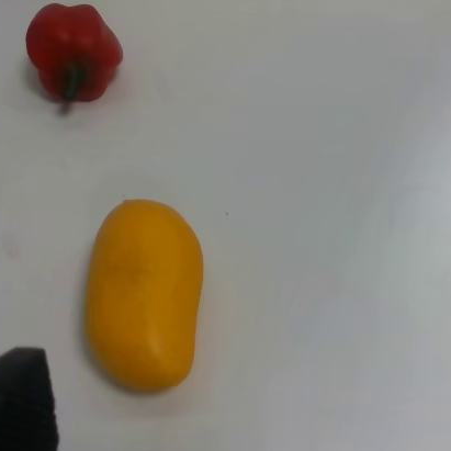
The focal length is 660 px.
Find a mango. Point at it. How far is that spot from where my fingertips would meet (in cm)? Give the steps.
Where the fingertips would meet: pixel (341, 402), depth ≈ 12.0 cm
Mango: pixel (146, 267), depth ≈ 37.3 cm
Ahead = object depth - fingertip depth = 37.3 - 12.0 = 25.3 cm
Right of the fingertips ≈ -10.0 cm
Down from the fingertips ≈ -1.1 cm
Straight-line distance = √(ahead² + right² + down²) = √(25.3² + (-10.0)² + (-1.1)²) = 27.2 cm
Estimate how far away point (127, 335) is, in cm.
35.6
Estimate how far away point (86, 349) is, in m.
0.40
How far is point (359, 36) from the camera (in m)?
0.59
